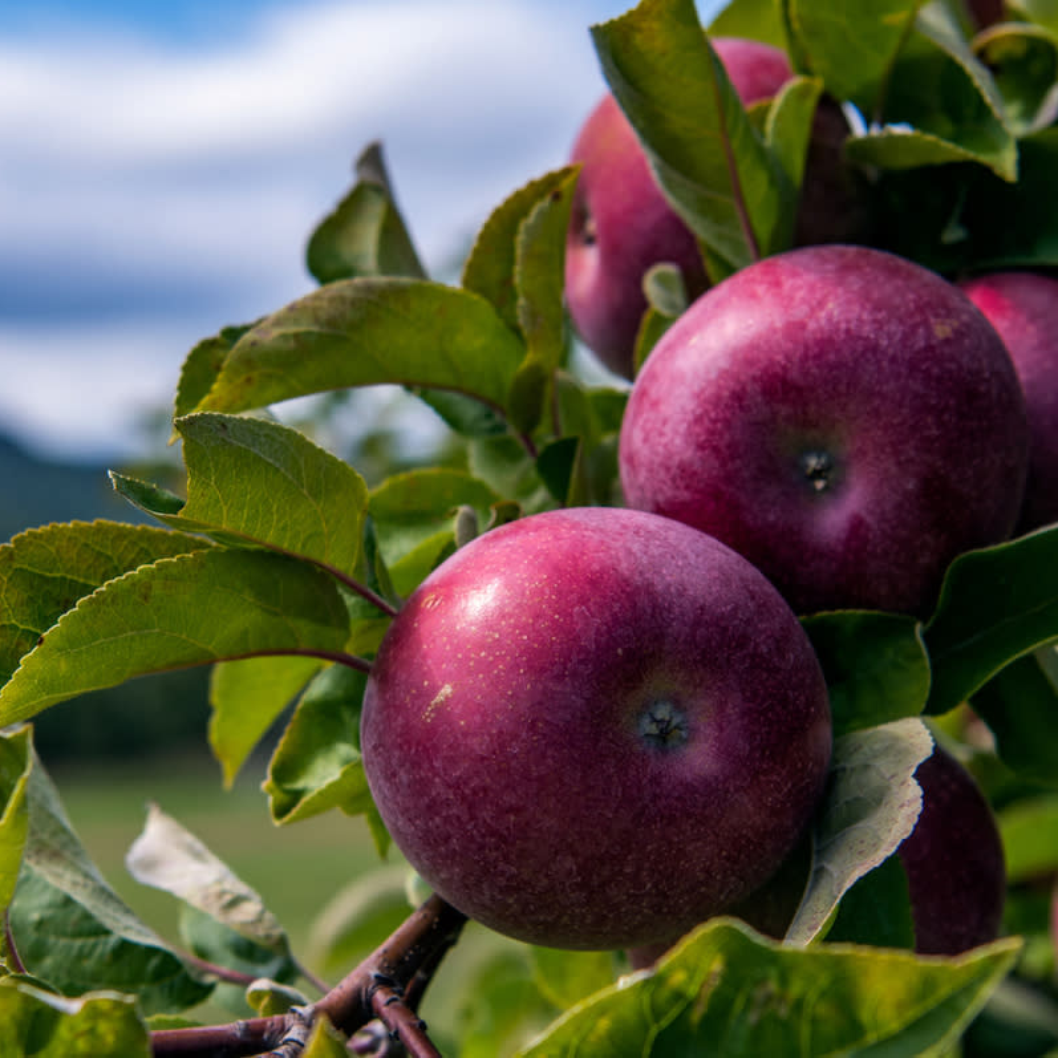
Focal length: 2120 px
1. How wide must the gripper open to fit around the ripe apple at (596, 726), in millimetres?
~71 mm.
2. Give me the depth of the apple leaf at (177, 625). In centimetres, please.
~35.7 cm.
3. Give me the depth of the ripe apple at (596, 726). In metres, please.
~0.338 m.
